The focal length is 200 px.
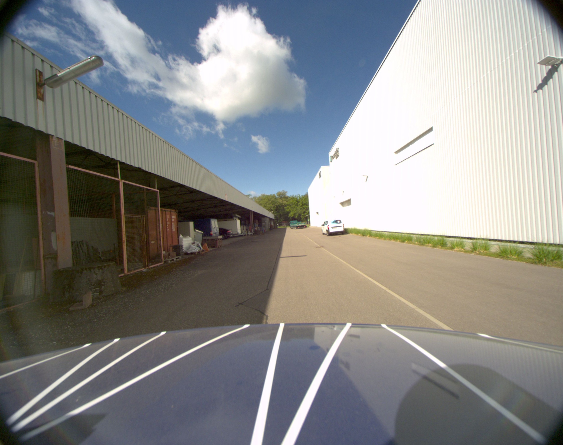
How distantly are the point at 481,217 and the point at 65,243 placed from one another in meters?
15.0

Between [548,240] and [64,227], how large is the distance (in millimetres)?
14532

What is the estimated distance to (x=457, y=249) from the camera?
25.1 ft

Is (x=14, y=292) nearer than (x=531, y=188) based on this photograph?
Yes

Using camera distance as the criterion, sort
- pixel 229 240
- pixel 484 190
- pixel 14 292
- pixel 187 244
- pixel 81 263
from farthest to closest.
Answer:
pixel 229 240 > pixel 187 244 > pixel 484 190 > pixel 81 263 > pixel 14 292

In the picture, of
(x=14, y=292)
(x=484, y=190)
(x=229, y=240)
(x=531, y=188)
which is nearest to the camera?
(x=14, y=292)

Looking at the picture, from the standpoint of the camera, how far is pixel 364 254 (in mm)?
9575

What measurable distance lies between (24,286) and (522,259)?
12.7 meters

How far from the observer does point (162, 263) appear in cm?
882

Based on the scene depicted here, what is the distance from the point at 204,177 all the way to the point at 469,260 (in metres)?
14.0

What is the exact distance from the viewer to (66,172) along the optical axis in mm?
4985

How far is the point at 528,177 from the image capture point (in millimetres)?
7189

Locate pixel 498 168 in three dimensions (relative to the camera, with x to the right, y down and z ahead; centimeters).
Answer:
(893, -233, 818)

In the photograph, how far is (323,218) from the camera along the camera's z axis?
49.6m

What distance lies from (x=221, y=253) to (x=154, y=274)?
16.6 ft

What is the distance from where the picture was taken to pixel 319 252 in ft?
38.1

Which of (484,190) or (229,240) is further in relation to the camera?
(229,240)

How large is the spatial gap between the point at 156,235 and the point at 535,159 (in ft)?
50.2

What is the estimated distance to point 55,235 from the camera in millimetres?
4639

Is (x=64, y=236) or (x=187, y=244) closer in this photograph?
(x=64, y=236)

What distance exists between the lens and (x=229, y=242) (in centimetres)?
2006

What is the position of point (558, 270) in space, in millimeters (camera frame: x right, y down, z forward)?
(6750, 1110, 4844)

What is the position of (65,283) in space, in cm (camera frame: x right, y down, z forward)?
(-471, 126, 429)
